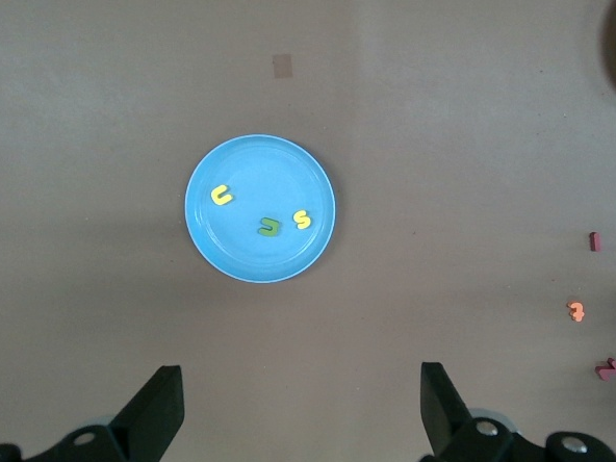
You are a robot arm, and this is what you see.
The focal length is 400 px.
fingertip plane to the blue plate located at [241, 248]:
395 millimetres
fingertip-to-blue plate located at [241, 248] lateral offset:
left 112 millimetres
